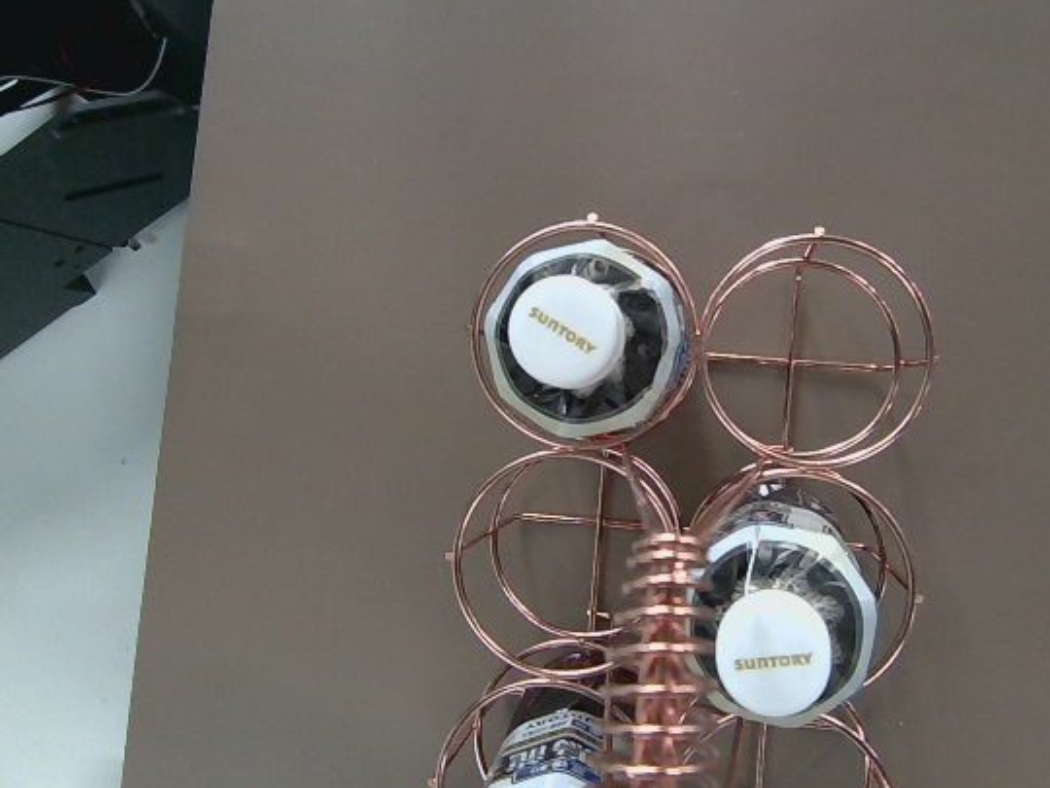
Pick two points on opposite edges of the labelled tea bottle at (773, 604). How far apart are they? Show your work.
True size: about 5.2 cm
Edge pixels: (700, 604), (875, 604)
Size in the image = 875 - 700 = 175 px
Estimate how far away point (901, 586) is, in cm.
44.1
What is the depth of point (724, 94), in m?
0.456
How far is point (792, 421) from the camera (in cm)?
44.8
